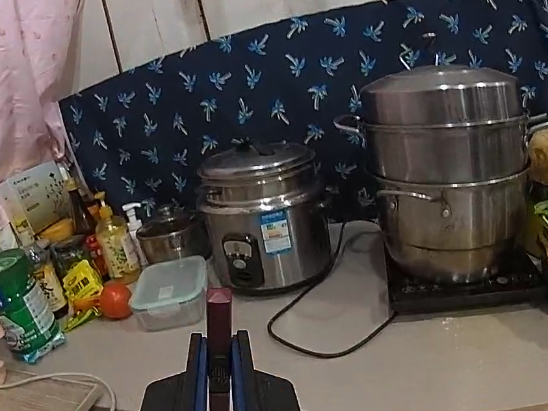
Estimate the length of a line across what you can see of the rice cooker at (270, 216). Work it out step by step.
Actual size ≈ 22.7 cm
Edge pixels: (206, 222), (324, 211)
Apparent size = √((324 - 206)² + (222 - 211)²) = 119 px
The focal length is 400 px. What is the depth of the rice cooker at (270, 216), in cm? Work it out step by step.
Distance = focal length × actual size / apparent size = 400 × 22.7 / 119 = 76.3 cm
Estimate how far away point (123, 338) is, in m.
0.77
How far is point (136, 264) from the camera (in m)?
1.00
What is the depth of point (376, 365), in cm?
53.2
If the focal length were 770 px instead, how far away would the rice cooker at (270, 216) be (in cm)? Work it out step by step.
Distance = focal length × actual size / apparent size = 770 × 22.7 / 119 = 146.9 cm
